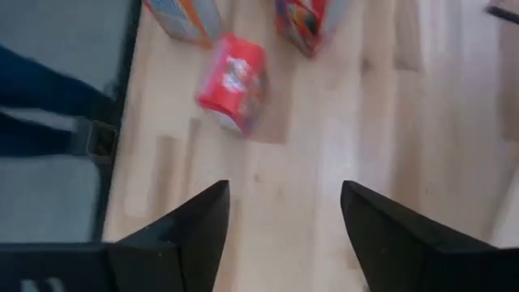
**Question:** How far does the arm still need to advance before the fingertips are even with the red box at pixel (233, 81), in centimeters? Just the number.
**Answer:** 13.8

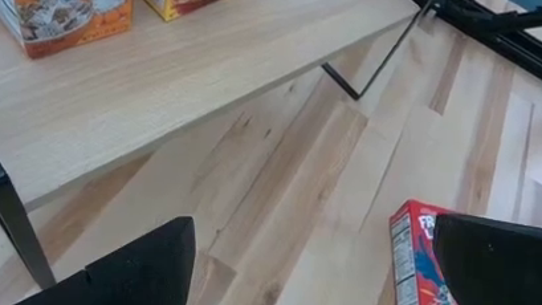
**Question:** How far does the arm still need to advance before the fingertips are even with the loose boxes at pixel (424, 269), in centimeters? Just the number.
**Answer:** 24.8

